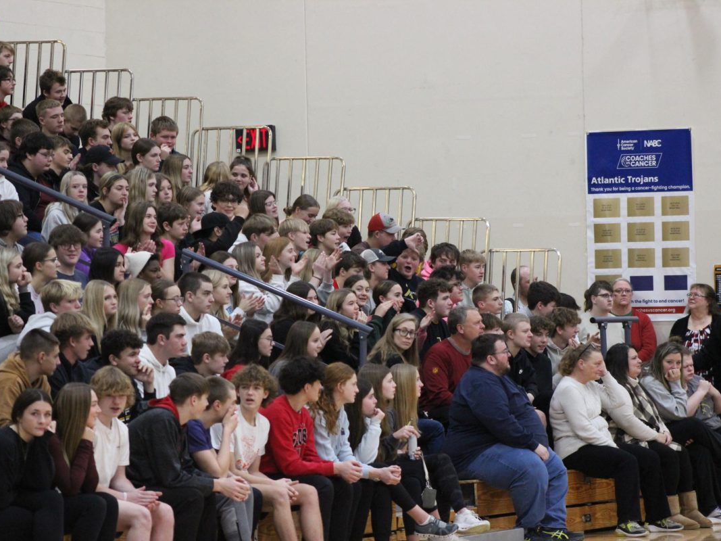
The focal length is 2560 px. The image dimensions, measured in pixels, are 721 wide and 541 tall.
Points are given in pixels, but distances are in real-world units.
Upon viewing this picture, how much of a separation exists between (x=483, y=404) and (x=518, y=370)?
2067mm

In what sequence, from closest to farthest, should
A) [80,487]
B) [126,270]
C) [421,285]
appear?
[80,487] → [126,270] → [421,285]

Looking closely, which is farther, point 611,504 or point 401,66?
point 401,66

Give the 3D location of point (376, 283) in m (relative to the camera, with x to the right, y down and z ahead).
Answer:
(0.12, 0.10, 19.55)

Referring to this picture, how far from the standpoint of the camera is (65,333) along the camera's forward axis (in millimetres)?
12414

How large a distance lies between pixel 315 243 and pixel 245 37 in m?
8.13

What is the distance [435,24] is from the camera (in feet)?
86.8

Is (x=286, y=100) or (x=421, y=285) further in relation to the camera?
(x=286, y=100)

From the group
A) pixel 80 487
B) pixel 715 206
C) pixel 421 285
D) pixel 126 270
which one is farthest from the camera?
pixel 715 206

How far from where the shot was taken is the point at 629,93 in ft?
83.3

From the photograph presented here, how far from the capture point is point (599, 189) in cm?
2545

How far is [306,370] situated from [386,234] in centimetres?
794

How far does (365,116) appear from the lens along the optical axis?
26.8m

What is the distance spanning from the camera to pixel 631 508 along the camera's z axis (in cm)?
1718

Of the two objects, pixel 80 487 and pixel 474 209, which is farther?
pixel 474 209

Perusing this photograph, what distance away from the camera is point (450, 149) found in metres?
26.2

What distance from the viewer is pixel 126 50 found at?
2822 centimetres

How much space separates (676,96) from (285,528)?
1291cm

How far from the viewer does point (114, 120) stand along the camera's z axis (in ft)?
71.8

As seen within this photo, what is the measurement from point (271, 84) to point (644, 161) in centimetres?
445

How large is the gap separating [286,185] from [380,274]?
24.5 feet

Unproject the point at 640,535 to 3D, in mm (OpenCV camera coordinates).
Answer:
(1877, 1775, 17136)

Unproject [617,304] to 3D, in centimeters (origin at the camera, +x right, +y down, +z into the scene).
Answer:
(229, 30, 2283)
